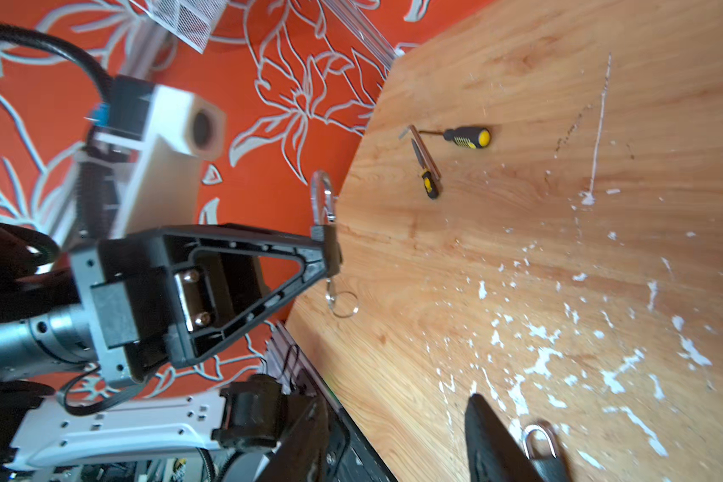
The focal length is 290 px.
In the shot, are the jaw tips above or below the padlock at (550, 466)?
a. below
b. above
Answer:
b
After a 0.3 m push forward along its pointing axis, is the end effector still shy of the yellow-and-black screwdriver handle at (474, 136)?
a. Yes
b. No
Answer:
a
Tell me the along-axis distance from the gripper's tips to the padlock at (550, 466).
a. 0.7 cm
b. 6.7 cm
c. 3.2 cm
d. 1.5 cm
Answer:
b
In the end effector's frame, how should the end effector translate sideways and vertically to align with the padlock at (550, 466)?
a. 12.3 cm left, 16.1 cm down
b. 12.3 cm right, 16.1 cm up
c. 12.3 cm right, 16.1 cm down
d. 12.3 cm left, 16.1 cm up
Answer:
c
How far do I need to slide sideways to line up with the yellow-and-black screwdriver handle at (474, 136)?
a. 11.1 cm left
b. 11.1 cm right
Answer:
b
